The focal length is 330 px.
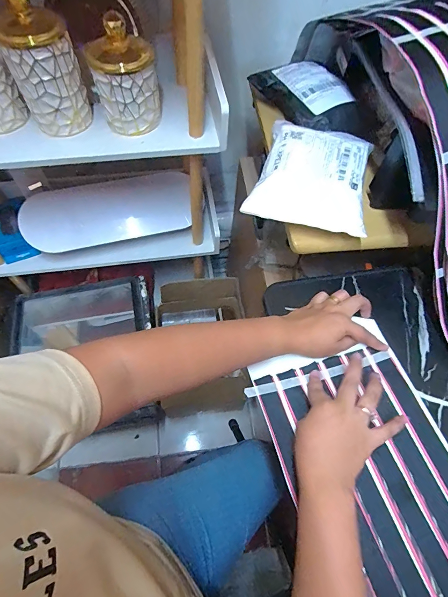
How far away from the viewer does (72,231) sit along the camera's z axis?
78.3 cm

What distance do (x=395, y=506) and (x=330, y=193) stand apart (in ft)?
1.33

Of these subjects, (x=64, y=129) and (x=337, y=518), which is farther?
(x=64, y=129)

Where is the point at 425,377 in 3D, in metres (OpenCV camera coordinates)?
(0.274, 0.108, 0.450)

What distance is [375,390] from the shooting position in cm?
37.4

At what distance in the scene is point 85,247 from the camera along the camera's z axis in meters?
0.79

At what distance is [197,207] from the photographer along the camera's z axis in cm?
81.4

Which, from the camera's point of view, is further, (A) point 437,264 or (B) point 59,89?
(B) point 59,89

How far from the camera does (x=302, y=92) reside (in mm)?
580

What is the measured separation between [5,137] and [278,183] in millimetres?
465

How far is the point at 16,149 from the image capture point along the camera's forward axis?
0.56m

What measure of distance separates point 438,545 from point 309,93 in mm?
664

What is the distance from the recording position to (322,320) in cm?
44.5

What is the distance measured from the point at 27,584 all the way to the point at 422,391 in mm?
456

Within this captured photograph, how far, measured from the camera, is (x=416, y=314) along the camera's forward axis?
0.50 m

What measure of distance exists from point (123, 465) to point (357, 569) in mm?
887

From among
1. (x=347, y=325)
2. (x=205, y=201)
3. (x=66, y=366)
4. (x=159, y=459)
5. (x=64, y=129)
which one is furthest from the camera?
(x=159, y=459)

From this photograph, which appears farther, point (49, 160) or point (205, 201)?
point (205, 201)

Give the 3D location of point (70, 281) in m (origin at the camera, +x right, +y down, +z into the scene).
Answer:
(-0.444, -0.049, 0.972)

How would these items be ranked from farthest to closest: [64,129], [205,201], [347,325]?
[205,201] > [64,129] > [347,325]

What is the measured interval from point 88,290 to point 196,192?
40.6cm

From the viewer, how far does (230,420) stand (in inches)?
40.96

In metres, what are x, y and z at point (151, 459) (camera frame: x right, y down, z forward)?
(-0.223, 0.497, 1.016)
